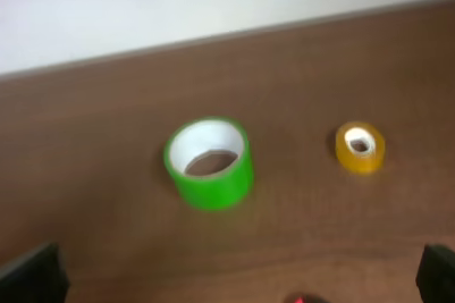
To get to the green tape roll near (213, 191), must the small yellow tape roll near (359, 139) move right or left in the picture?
left
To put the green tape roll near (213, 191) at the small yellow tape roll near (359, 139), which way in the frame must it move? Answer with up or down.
up
